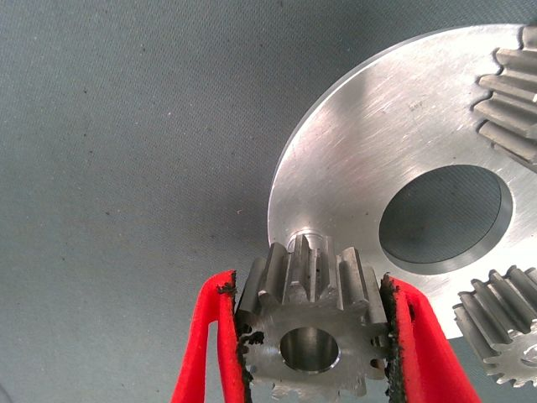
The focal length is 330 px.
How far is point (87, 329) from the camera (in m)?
0.169
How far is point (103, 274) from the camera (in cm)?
15.1
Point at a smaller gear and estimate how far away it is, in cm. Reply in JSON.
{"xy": [310, 337], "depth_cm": 8.6}
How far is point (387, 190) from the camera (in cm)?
12.1
